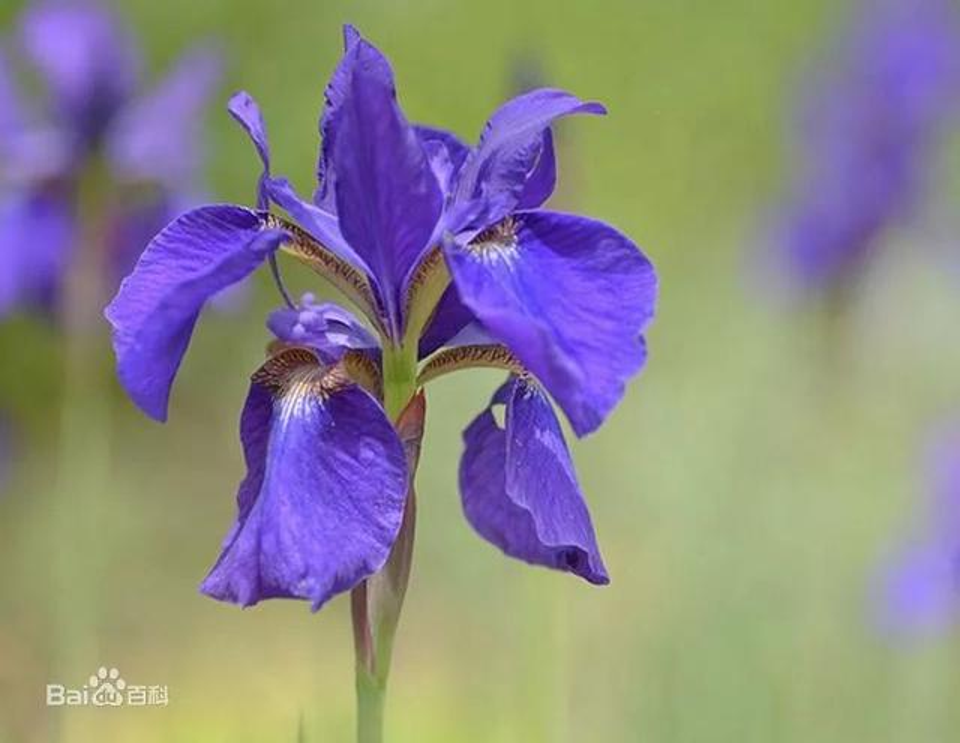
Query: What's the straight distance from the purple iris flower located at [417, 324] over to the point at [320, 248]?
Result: ~2.2 centimetres
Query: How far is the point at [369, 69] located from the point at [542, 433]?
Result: It's about 6.7 centimetres.
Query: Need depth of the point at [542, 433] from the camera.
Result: Around 41.8 centimetres.
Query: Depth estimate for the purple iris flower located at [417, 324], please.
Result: That's 42.1 centimetres.
